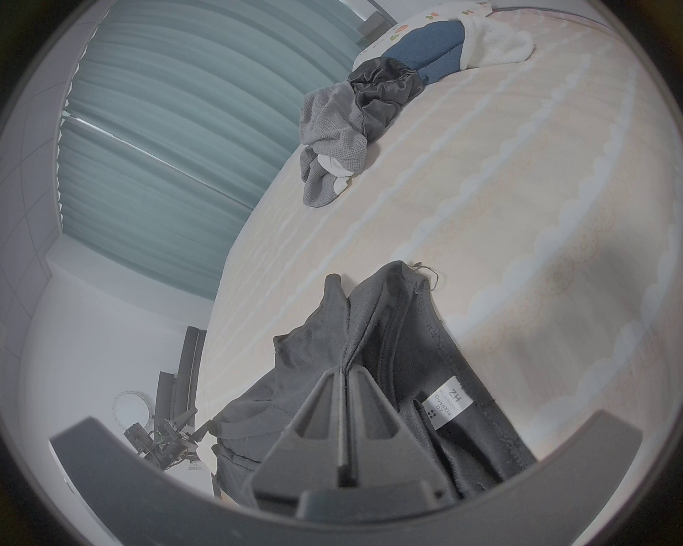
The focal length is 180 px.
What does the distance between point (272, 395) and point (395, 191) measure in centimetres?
30.2

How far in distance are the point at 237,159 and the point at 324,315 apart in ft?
5.27

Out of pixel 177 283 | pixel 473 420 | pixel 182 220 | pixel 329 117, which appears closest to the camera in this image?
pixel 473 420

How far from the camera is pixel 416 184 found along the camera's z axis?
172 millimetres

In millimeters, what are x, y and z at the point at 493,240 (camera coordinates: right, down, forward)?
(104, -23, 103)

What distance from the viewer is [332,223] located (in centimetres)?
26.5

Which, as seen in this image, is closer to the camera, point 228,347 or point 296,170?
point 228,347

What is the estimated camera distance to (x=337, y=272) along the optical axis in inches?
8.46

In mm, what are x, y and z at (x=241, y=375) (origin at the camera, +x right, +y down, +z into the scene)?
(-213, 218, 334)

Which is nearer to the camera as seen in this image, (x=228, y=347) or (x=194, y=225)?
(x=228, y=347)

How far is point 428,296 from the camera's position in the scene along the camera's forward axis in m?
0.12

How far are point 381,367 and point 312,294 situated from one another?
14.0 cm

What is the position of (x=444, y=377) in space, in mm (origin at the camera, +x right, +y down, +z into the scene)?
(63, 63, 94)

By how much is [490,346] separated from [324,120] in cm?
34.2

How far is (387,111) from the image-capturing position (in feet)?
0.80

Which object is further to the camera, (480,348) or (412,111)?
(412,111)

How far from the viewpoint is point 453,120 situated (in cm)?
16.0

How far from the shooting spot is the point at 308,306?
0.23 meters

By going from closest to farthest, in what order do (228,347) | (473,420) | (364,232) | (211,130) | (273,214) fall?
(473,420) → (364,232) → (228,347) → (273,214) → (211,130)

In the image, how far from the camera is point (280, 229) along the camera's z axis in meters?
0.46

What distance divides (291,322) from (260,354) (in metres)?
0.12

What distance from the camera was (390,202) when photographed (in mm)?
191

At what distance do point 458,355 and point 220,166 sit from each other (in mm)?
1788
